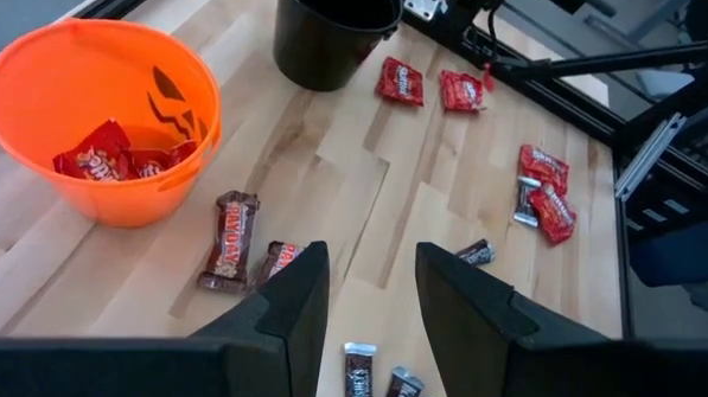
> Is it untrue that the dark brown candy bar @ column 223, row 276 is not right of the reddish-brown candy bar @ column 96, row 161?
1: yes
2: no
1
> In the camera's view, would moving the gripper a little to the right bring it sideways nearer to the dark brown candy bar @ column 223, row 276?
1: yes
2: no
2
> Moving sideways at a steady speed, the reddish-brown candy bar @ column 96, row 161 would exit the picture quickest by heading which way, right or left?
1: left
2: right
1
